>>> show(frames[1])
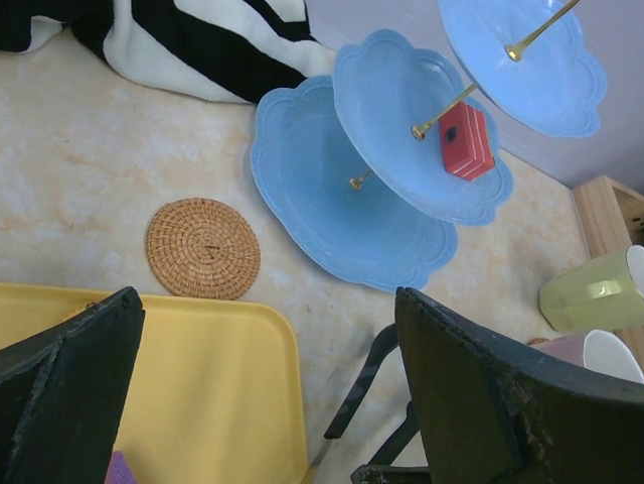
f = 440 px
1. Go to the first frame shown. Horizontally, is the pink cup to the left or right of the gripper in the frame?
Right.
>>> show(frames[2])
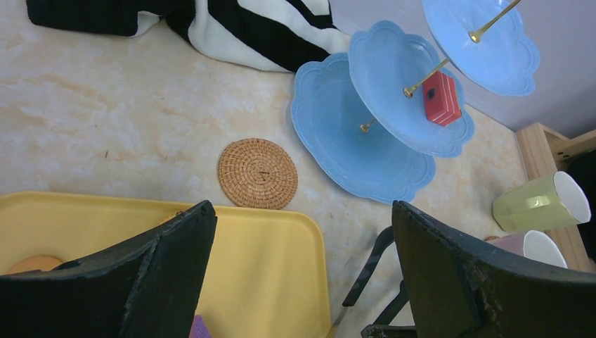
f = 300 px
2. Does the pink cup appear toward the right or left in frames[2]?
Right.
